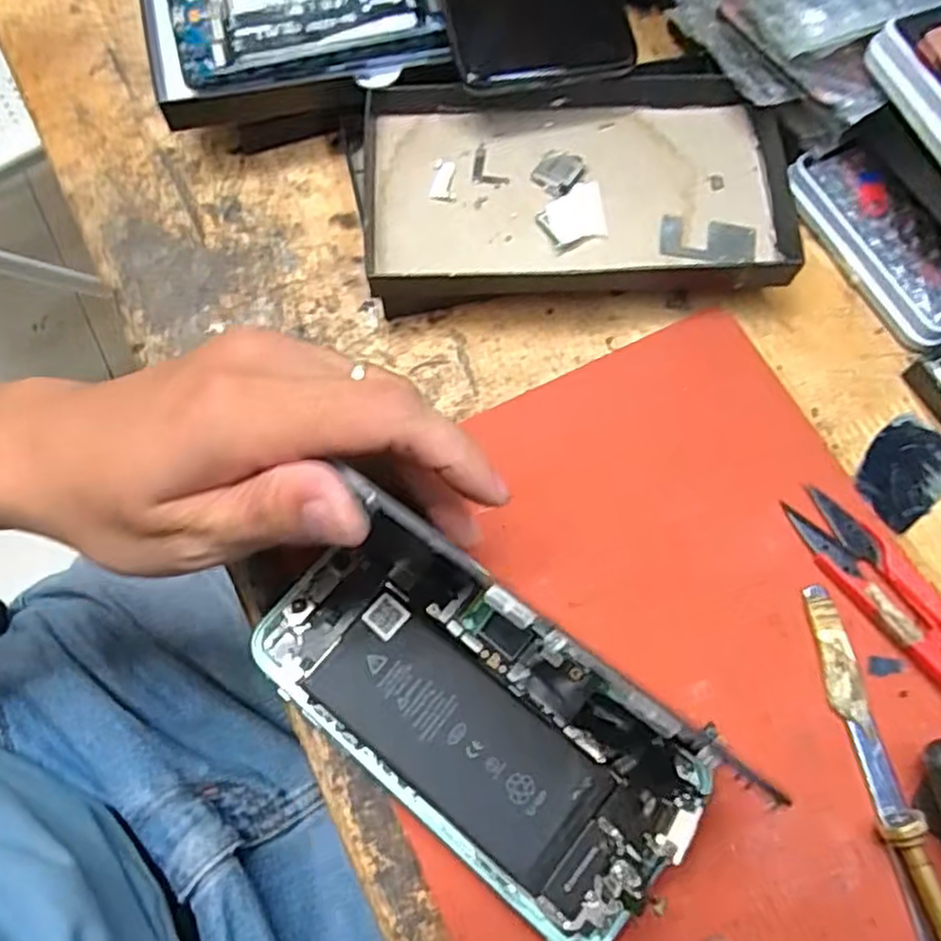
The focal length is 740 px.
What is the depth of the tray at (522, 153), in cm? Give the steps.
Opposite edges: (362, 203), (786, 167)
True size ≈ 17.8 cm
Size in the image = √((786 − 362)² + (203 − 167)²) = 426 px
Depth = focal length × true size / size in the image = 740 × 17.8 / 426 = 30.9 cm
